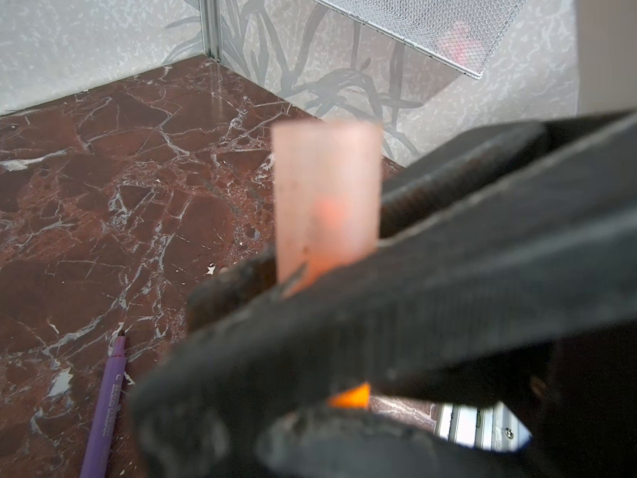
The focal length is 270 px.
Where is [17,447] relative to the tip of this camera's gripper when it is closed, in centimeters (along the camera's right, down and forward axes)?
(-23.9, 10.3, 12.6)

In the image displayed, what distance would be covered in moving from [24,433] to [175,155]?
0.34 meters

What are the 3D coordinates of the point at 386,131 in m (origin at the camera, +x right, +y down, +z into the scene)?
(0.159, -0.234, 0.620)

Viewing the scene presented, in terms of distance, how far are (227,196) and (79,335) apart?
22.7 centimetres

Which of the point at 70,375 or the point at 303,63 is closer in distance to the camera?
the point at 70,375

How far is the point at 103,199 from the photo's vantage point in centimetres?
36.3

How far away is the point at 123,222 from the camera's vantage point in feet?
1.15

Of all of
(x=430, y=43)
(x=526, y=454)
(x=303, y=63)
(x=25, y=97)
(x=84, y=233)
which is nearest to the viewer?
(x=526, y=454)

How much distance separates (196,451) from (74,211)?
41.5cm

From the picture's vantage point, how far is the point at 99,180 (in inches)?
14.96

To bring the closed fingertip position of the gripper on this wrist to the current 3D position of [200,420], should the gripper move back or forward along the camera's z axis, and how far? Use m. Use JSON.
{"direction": "back", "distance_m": 0.046}

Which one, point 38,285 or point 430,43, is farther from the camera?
point 430,43

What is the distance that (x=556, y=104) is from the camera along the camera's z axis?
17.53 inches

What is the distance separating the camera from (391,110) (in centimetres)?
58.7

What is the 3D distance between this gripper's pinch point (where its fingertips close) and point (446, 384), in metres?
0.04

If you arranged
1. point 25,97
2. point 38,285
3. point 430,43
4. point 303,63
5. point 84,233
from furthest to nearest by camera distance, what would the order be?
point 303,63
point 25,97
point 430,43
point 84,233
point 38,285

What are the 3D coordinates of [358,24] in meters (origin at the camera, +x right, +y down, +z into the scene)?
(0.080, -0.395, 0.525)

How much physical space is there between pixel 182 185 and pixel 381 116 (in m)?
0.44

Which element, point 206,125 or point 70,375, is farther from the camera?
point 206,125

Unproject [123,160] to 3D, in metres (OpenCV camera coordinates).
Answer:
(-0.289, -0.109, 0.409)

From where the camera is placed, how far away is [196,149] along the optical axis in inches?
17.96

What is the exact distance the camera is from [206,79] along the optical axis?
58.8 cm

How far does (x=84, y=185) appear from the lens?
0.37 m

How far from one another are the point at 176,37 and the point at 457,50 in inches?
23.59

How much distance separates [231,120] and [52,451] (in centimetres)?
48.0

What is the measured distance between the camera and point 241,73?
28.16 inches

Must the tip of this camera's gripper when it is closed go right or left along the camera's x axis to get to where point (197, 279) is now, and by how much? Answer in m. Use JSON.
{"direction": "left", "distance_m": 0.147}
